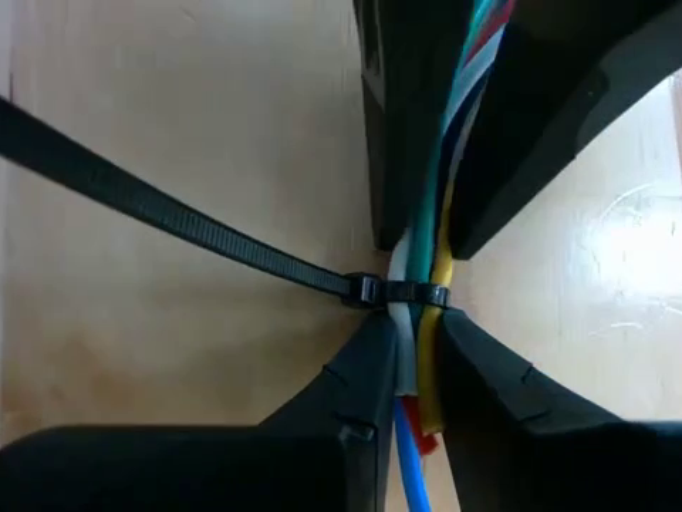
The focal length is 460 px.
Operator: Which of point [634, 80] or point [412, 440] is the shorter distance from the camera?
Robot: point [634, 80]
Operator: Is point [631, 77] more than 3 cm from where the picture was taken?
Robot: yes
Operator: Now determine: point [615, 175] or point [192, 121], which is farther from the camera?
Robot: point [615, 175]
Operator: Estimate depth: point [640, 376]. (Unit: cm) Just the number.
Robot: 11.6
